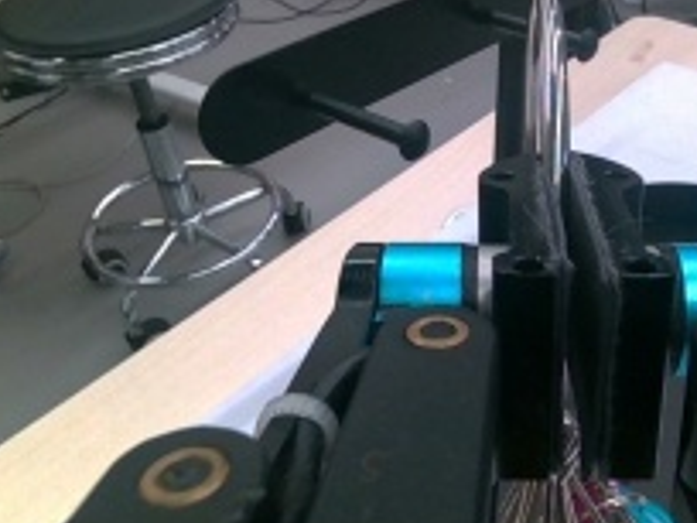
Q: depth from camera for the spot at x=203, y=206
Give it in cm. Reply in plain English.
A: Looking through the camera, the spot at x=203, y=206 is about 133.3cm away.
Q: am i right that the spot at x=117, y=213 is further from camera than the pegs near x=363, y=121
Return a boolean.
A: True
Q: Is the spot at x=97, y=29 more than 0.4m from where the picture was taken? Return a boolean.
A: True
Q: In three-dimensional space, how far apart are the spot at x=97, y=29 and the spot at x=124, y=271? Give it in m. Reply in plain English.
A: The estimated distance from the spot at x=124, y=271 to the spot at x=97, y=29 is 0.497m.
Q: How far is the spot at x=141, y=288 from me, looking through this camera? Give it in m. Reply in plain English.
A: The depth of the spot at x=141, y=288 is 1.322m.
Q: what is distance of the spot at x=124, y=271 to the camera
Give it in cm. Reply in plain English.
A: The spot at x=124, y=271 sits 134.7cm from the camera.
